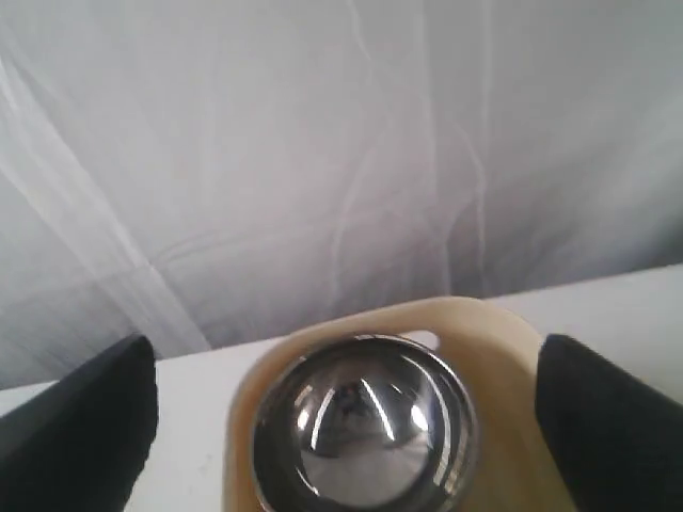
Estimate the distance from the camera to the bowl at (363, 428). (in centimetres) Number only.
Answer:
29.6
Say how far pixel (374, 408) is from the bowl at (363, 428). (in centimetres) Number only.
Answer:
1.3
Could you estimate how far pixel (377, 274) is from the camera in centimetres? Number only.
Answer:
53.3
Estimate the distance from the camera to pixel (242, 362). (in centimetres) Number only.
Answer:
49.8
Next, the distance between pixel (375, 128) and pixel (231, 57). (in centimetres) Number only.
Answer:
12.0
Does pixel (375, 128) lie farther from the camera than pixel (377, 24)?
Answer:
Yes.
